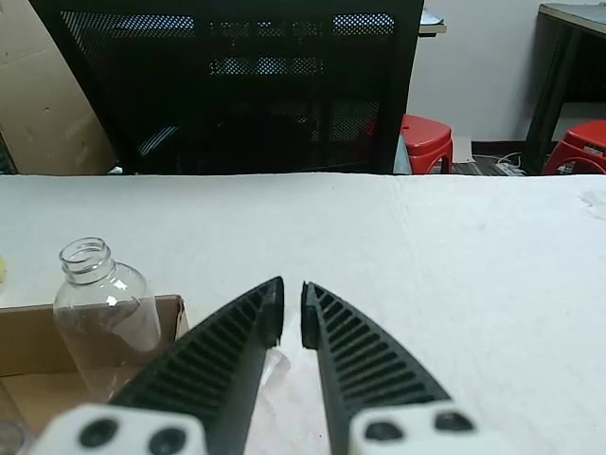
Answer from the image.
<question>Checking: how far is the dark desk at 548,86 from the white-covered work table at 474,246? Reply in plain English.</question>
<answer>The dark desk at 548,86 and the white-covered work table at 474,246 sit about 203.8cm from each other.</answer>
<question>Can you tell how far the large brown cardboard carton at 37,86 is from the camera? Reply in plain English.</question>
<answer>Along the camera's viewing axis, the large brown cardboard carton at 37,86 is 119.7cm out.</answer>
<question>Nearer to camera: the point at 15,385, or the white-covered work table at 474,246? Reply in plain English.</question>
<answer>Comparing how far the point at 15,385 and the white-covered work table at 474,246 are from the camera, the nearer is the point at 15,385.</answer>
<question>Estimate how far from the lens the dark desk at 548,86 is. Reply in plain English.</question>
<answer>The dark desk at 548,86 sits 202.4cm from the camera.</answer>
<question>What's the distance to the point at 499,287 from the camera position? Reply in plain English.</question>
<answer>The camera sees the point at 499,287 at a depth of 32.9cm.</answer>
<question>How much farther from the viewer is the point at 115,55 than the point at 70,425? Reply in plain English.</question>
<answer>Measured from the camera, the point at 115,55 sits behind the point at 70,425 by 47.5cm.</answer>
<question>Compute the depth of the point at 313,71 in camera coordinates. Reply in plain English.</question>
<answer>The point at 313,71 sits 54.8cm from the camera.</answer>
<question>Measure the large brown cardboard carton at 37,86 to the point at 15,385, straight line. Reply in plain English.</question>
<answer>As the crow flies, the large brown cardboard carton at 37,86 to the point at 15,385 is 121.7cm.</answer>
